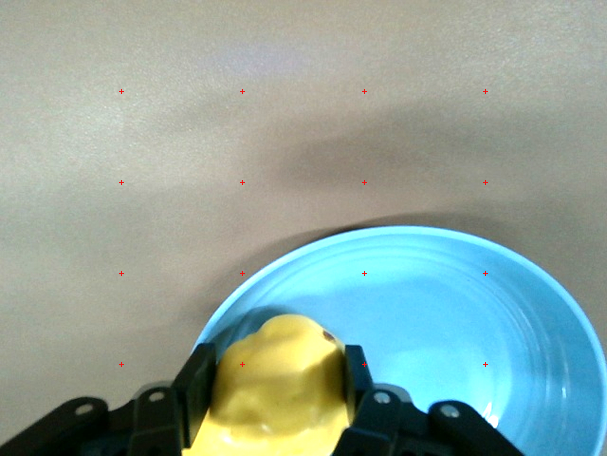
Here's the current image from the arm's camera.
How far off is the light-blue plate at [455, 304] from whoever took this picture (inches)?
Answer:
7
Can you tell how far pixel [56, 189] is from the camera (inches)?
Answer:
7
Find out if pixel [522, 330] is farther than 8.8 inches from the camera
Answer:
nope
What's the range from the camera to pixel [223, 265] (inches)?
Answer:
7
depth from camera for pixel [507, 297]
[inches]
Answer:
7
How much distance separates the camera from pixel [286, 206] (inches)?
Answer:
7
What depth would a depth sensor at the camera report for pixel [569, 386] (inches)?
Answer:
7
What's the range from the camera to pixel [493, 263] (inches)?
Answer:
7
